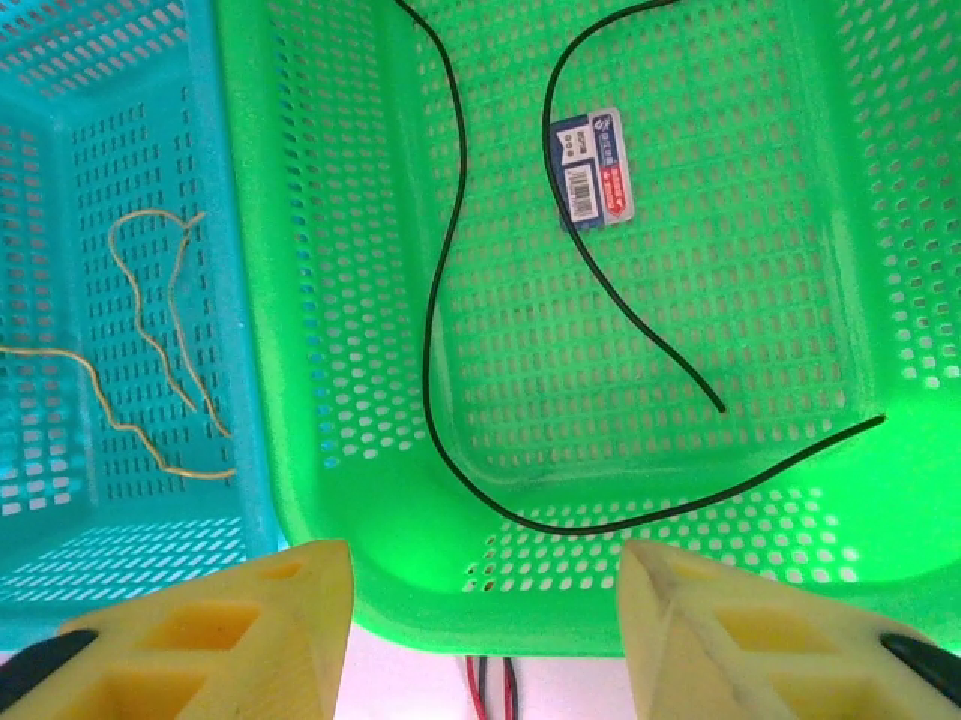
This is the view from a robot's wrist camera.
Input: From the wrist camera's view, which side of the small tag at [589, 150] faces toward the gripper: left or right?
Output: Left
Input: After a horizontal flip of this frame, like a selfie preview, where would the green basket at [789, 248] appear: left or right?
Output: Left
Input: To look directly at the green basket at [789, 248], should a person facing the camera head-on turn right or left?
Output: Left
